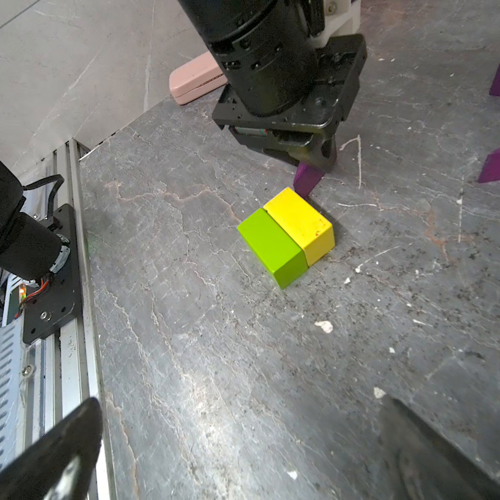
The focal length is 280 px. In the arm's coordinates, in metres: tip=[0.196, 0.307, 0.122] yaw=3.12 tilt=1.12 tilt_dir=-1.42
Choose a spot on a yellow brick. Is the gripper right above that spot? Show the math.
Yellow brick: at (295, 216)
Spot straight below the gripper: (304, 437)
Offset right in the image ≈ 0.014 m, after correcting for the viewing angle (in raw pixels, the point is left of the landing spot)
Offset up in the image ≈ 0.144 m
Image right, in the arm's axes = (cos(yaw), sin(yaw)) = (cos(3.12), sin(3.12)) = (-1.000, 0.022)
Image up, in the arm's axes = (-sin(yaw), cos(yaw)) = (-0.022, -1.000)
Move = offset right · image right + offset up · image up = 0.014 · (-1.000, 0.022) + 0.144 · (-0.022, -1.000) = (-0.017, -0.144) m
Target = tip + move = (0.196, 0.307) + (-0.017, -0.144) = (0.179, 0.163) m
Length of the move = √((-0.017)² + (-0.144)²) = 0.145 m
Lined up (within 0.02 m)? 0.145 ≥ 0.02, so no
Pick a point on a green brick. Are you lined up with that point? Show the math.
Green brick: at (273, 245)
Spot straight below the gripper: (304, 437)
Offset right in the image ≈ -0.007 m
Offset up in the image ≈ 0.122 m
Image right, in the arm's axes = (cos(yaw), sin(yaw)) = (cos(3.12), sin(3.12)) = (-1.000, 0.022)
Image up, in the arm's axes = (-sin(yaw), cos(yaw)) = (-0.022, -1.000)
Move = offset right · image right + offset up · image up = -0.007 · (-1.000, 0.022) + 0.122 · (-0.022, -1.000) = (0.004, -0.122) m
Target = tip + move = (0.196, 0.307) + (0.004, -0.122) = (0.200, 0.185) m
Length of the move = √(0.004² + (-0.122)²) = 0.122 m
Lined up (within 0.02 m)? 0.122 ≥ 0.02, so no
